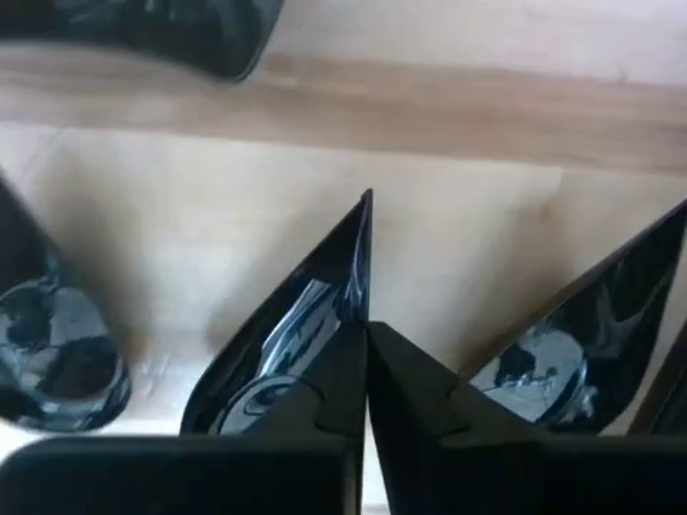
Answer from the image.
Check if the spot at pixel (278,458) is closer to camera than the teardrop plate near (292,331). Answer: Yes.
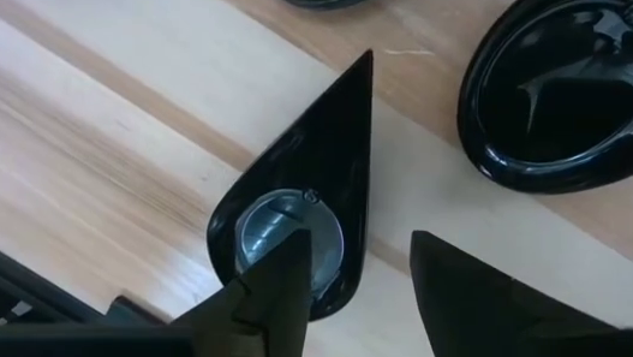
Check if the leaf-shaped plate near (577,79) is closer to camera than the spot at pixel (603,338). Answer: No.
